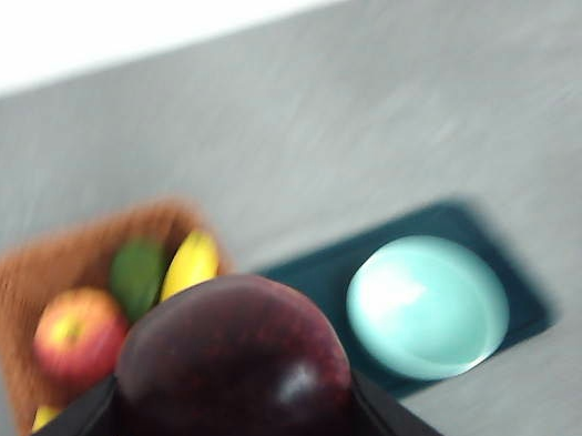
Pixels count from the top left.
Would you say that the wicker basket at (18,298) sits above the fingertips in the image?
Yes
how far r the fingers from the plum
Roughly 3.1 cm
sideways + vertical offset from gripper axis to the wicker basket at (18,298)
Left 18.6 cm, down 10.5 cm
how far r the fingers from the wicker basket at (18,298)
Roughly 35.9 cm
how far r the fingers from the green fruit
Roughly 31.2 cm
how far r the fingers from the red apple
Roughly 29.1 cm
